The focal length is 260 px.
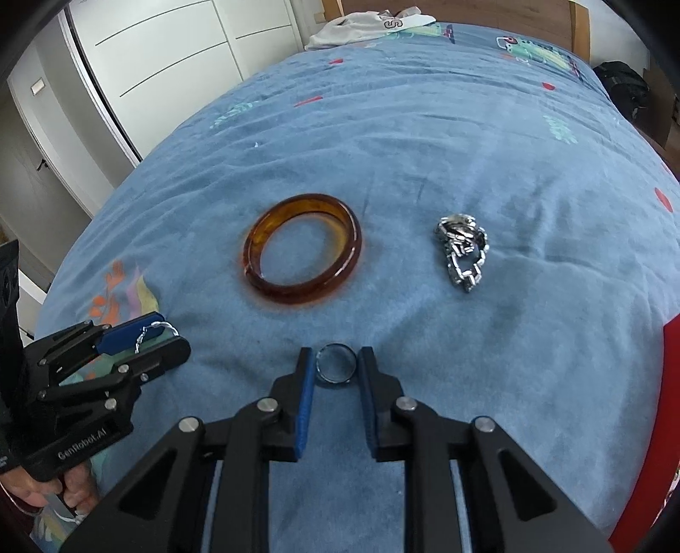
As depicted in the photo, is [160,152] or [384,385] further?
[160,152]

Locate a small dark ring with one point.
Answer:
(336, 364)

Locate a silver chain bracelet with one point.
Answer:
[463, 251]

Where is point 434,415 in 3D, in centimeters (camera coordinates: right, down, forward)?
(3.1, 4.0, 7.1)

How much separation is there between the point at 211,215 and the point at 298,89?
332 mm

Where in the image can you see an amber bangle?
(304, 249)

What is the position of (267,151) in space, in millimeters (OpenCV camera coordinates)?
(-70, -139, 235)

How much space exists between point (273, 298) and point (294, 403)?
0.248 ft

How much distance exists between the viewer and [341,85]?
12.85 inches

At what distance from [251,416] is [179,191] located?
0.275m

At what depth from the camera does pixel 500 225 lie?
134 millimetres

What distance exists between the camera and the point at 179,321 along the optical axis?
15.4 cm

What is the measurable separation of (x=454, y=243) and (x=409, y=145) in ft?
0.356

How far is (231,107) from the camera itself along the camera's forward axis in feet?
1.384

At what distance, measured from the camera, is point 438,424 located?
0.218 ft

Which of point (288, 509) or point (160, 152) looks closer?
point (288, 509)

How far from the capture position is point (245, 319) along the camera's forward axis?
0.144 m

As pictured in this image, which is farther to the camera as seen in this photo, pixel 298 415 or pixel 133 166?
pixel 133 166

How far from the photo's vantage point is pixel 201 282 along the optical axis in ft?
0.543

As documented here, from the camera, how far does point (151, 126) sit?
70.1cm
